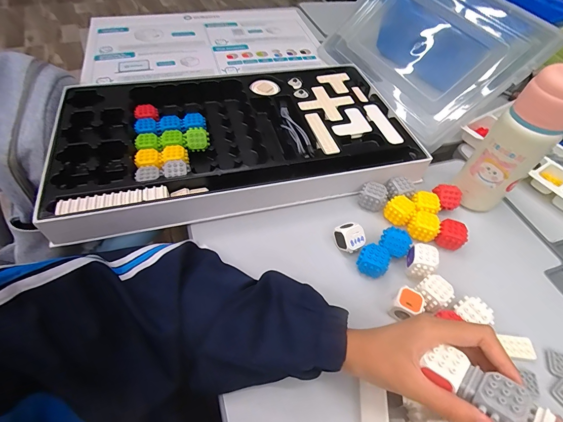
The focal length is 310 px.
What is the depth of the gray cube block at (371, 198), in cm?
46.8
